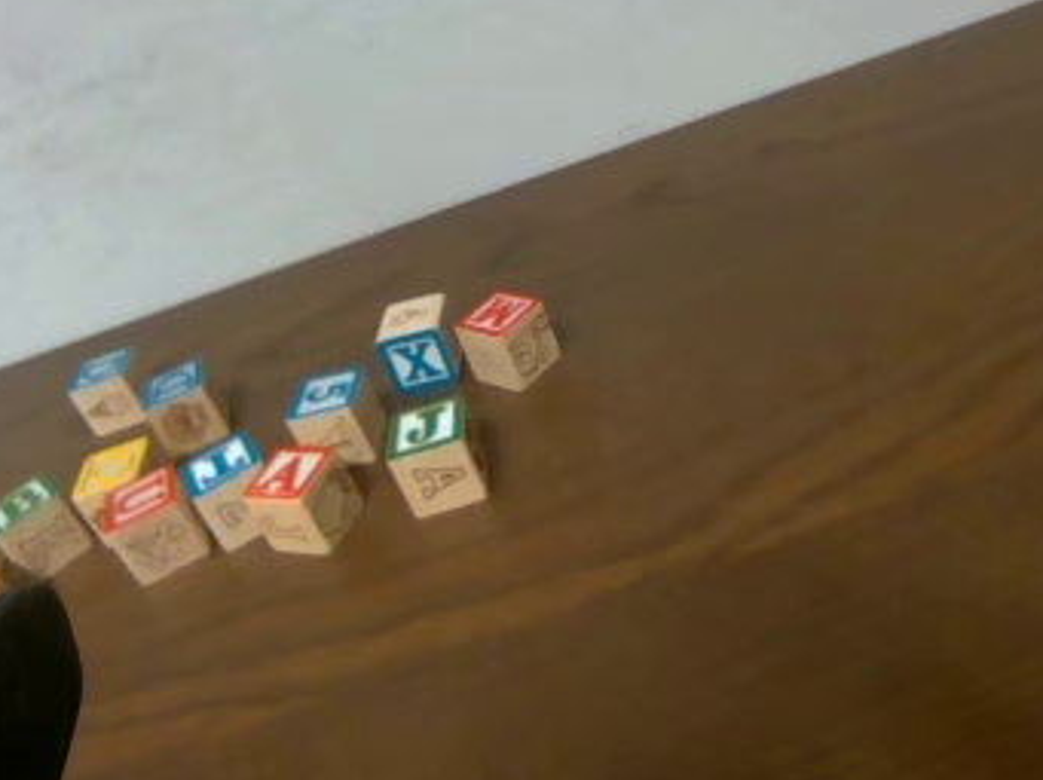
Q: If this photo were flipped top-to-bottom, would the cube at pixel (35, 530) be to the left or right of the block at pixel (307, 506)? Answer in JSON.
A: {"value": "left"}
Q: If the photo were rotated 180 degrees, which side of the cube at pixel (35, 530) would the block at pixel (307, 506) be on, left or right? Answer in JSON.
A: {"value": "left"}
